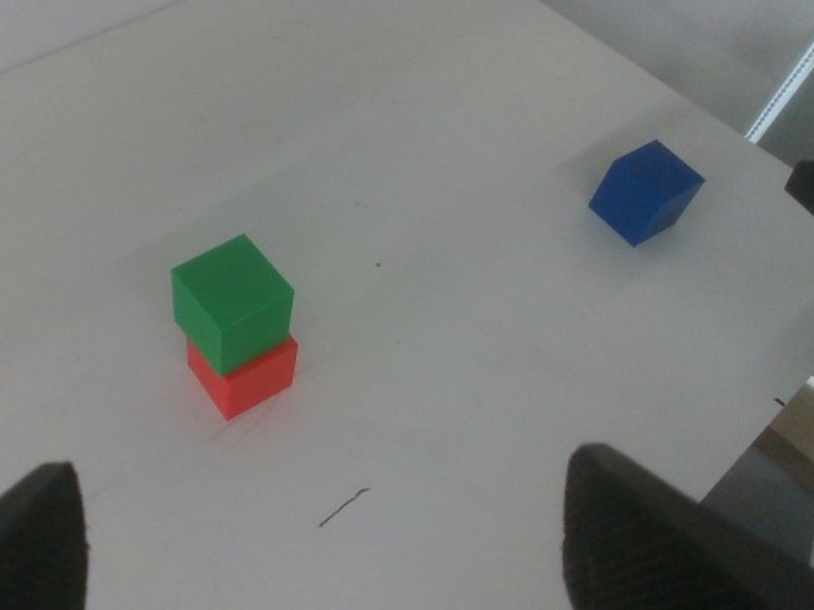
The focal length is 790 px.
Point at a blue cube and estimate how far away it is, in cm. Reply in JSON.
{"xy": [645, 189], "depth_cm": 59.7}
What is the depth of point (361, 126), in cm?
71.5
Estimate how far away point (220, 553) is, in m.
0.461
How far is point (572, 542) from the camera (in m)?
0.116
